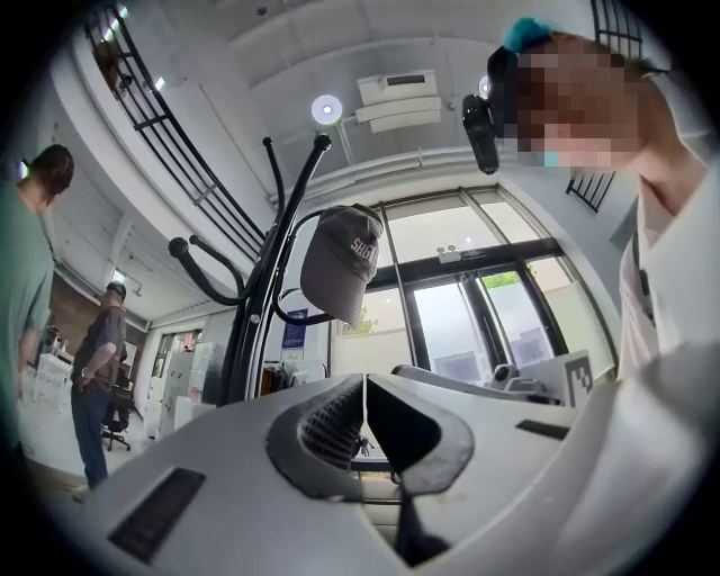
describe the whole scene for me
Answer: A fisheye view of a bright, white room with glass doors, where a grey cap hangs on a black stand with curved hooks. Two people stand on the left, and a person with a blurred face and dark gear on their head is close by on the right. Pale gripper jaws with dark pads fill the bottom of the view.
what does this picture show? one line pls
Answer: A gripper's view of a grey cap hanging on a black coat stand in a white room with people around.
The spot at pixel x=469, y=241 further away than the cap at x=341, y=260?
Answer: yes
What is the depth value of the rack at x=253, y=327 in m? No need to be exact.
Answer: 0.2
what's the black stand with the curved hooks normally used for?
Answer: It's used for hanging up coats, hats and bags.
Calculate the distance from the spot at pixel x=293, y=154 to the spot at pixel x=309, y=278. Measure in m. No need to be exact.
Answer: 4.4
